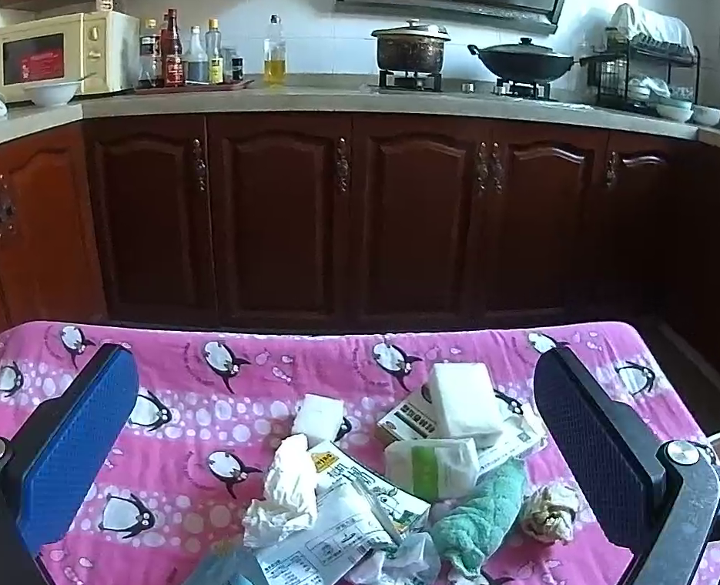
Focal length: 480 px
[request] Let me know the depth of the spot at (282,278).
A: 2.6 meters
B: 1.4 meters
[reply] B: 1.4 meters
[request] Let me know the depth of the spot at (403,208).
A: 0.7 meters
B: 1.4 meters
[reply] B: 1.4 meters
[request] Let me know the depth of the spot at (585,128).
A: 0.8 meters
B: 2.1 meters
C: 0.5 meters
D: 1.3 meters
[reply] D: 1.3 meters
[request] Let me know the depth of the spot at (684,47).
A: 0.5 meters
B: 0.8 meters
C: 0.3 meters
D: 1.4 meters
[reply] D: 1.4 meters
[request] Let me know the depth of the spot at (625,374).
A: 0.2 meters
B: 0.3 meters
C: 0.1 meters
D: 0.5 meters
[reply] D: 0.5 meters
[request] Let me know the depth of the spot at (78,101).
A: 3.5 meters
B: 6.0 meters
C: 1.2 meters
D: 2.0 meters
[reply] C: 1.2 meters
